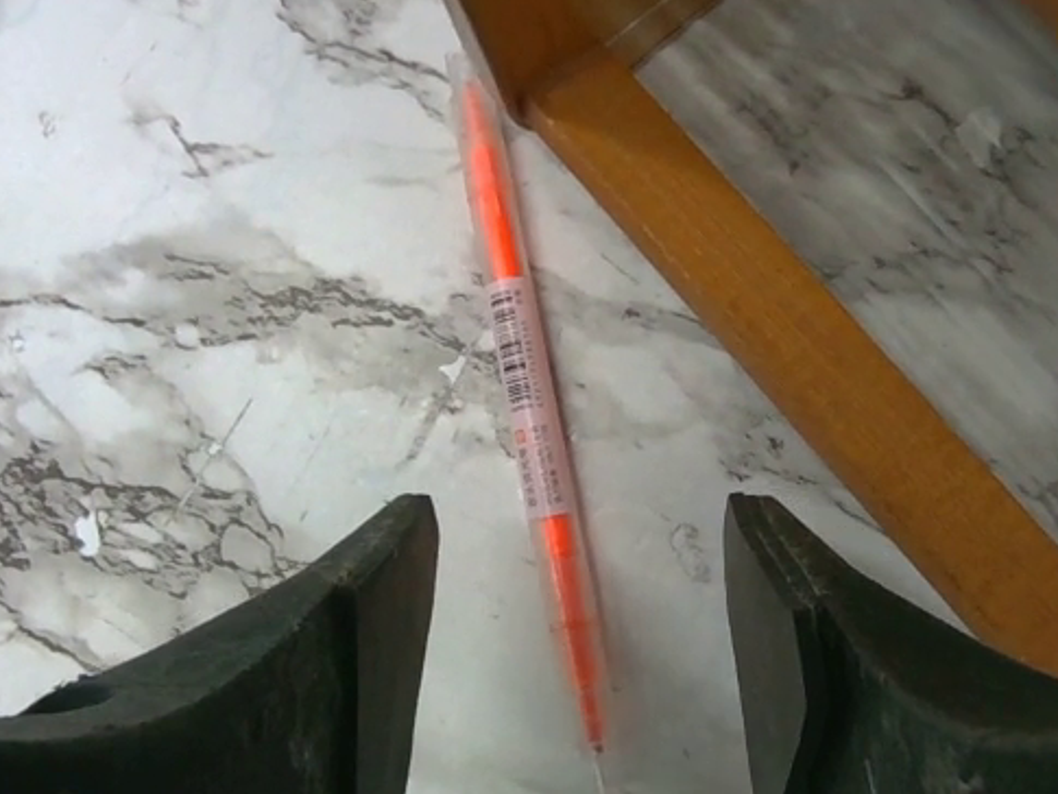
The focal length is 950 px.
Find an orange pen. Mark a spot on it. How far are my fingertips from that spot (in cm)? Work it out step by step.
Where the fingertips would meet: pixel (583, 511), depth ≈ 14.9 cm
Orange pen: pixel (531, 378), depth ≈ 19.1 cm
Forward = object depth - fingertip depth = 19.1 - 14.9 = 4.2 cm
Right of the fingertips ≈ -1.2 cm
Down from the fingertips ≈ -2.2 cm
Total distance = √(forward² + right² + down²) = √(4.2² + (-1.2)² + (-2.2)²) = 4.9 cm
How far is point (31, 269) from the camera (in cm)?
20.9
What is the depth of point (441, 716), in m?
0.189
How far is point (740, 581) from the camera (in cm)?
13.7
